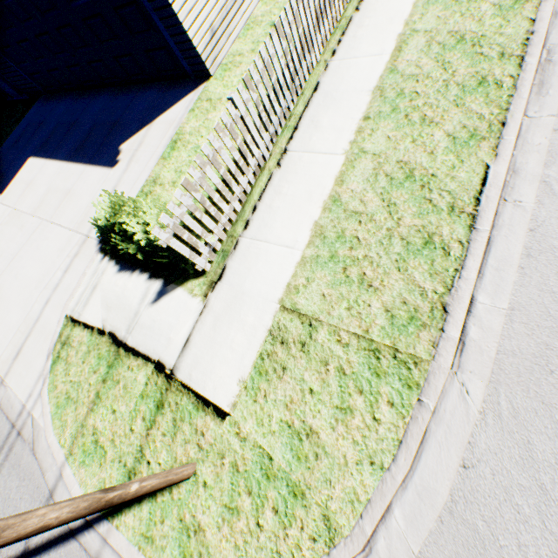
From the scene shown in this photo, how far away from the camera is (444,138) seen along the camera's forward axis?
12.8 feet

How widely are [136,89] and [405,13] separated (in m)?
7.58

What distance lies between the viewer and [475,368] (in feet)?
9.48

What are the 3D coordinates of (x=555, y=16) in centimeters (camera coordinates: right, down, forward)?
(408, -388, 411)

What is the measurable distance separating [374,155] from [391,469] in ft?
13.2

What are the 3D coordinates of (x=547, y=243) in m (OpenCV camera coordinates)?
(2.95, -0.39, 3.06)

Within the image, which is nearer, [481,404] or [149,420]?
[481,404]

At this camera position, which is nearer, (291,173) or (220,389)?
(220,389)

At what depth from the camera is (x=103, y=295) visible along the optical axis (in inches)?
210

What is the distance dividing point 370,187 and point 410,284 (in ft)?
5.15

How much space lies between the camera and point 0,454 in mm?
4863

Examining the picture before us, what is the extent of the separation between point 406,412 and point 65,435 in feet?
16.5

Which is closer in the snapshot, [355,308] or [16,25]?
[355,308]

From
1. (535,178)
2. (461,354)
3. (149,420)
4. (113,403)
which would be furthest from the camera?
(113,403)

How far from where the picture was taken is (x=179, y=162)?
246 inches

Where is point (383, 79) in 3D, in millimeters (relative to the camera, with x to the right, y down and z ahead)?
(1774, -3392, 4750)

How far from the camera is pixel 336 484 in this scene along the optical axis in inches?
112

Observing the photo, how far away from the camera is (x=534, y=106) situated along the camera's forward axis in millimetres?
3715

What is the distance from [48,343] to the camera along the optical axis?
5.47 m

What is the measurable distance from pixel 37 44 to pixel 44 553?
13223 millimetres

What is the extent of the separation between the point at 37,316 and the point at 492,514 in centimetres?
792

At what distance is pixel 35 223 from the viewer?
7.68m

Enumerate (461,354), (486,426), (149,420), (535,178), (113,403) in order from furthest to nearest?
(113,403)
(149,420)
(535,178)
(461,354)
(486,426)
